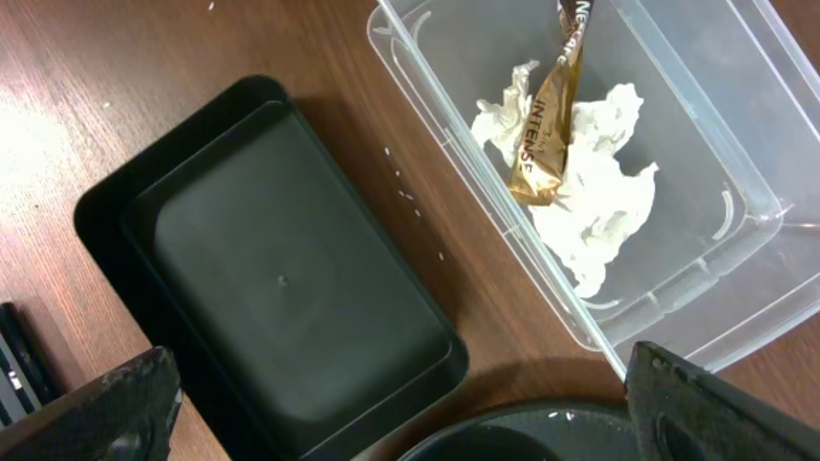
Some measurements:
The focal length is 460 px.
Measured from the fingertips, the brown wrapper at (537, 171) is 26.3 centimeters away.
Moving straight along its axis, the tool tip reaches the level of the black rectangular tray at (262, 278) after 23.5 centimeters.
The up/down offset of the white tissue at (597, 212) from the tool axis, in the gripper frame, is 8.2 centimeters down.
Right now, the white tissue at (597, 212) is 28.5 centimeters from the gripper tips.
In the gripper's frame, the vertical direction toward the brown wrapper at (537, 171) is down.
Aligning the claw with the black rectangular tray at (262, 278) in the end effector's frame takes 11.6 centimeters to the left and 14.2 centimeters down.
